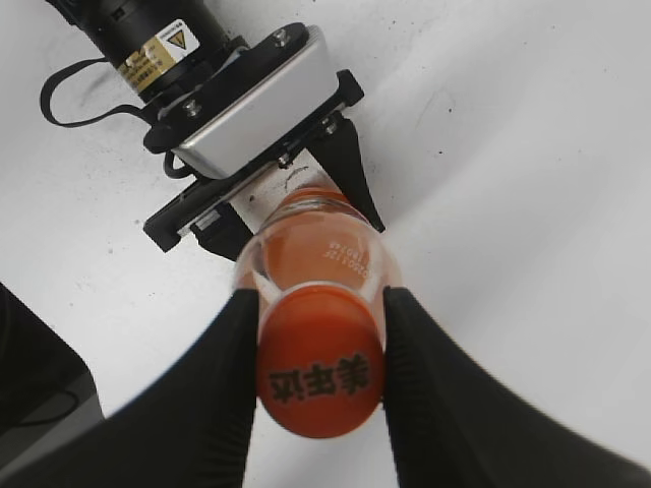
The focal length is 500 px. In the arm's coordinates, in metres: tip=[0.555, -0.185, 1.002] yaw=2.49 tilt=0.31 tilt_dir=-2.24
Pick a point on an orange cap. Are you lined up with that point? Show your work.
Orange cap: pixel (320, 358)
Spot straight below the gripper: (323, 330)
Gap right in the picture ≈ -0.001 m
Gap up in the picture ≈ -0.001 m
Picture right, in the arm's axes = (cos(yaw), sin(yaw)) = (cos(2.49), sin(2.49)) = (-0.795, 0.606)
Picture up, in the arm's axes = (-sin(yaw), cos(yaw)) = (-0.606, -0.795)
Move = gap right × picture right + gap up × picture up = -0.001 × (-0.795, 0.606) + (-0.001) × (-0.606, -0.795) = (0.001, 0.000) m
Goal = tip + move = (0.555, -0.185) + (0.001, 0.000) = (0.556, -0.185) m
Length of the move = √(0.001² + 0.000²) = 0.001 m
Lined up (within 0.02 m)? 0.001 < 0.02, so yes
